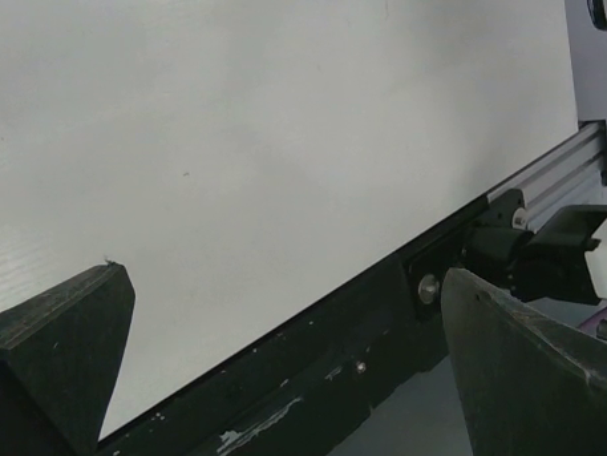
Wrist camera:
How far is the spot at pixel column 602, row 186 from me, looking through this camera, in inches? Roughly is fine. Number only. 31
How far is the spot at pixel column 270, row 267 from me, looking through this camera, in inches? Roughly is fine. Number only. 18
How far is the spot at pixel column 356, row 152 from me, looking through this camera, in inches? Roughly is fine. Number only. 20
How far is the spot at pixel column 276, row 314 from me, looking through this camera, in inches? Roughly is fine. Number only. 18
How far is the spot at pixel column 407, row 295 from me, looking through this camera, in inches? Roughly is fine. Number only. 22
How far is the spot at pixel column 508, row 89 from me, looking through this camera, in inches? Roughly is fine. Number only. 25
